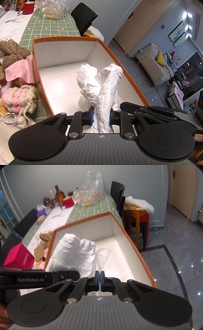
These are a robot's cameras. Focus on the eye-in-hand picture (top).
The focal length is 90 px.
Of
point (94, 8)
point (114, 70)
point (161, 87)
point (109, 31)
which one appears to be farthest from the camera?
point (161, 87)

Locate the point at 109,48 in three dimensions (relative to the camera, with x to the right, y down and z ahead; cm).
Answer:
(18.5, -87.5, 215.7)

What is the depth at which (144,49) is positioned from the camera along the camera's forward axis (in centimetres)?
220.2

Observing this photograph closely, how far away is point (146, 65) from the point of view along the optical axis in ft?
7.18

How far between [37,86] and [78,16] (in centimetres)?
65.9

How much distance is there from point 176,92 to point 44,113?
3.00 meters

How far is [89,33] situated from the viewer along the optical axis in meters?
0.83

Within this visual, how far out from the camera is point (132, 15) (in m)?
1.97

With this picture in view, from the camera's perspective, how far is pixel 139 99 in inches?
9.88

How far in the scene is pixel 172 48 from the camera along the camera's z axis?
2.97m

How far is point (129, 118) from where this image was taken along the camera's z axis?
0.08 m

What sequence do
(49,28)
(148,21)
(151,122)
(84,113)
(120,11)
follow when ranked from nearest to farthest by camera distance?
(151,122) → (84,113) → (49,28) → (120,11) → (148,21)

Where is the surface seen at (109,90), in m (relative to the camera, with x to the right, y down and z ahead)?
(0.010, 0.008, 0.119)

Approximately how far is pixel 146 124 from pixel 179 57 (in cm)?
521.2

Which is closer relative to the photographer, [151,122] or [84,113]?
[151,122]

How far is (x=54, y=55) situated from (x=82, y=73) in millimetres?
152

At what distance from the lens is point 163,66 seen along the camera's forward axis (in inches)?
97.68

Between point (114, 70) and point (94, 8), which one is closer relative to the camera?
point (114, 70)

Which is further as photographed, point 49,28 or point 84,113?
point 49,28

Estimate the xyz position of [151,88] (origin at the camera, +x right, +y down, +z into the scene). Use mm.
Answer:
(1259, 89, 2169)

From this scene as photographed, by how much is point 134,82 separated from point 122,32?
2605 millimetres

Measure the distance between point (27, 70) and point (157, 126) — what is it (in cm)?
28.0

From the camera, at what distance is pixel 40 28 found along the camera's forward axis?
0.35 metres
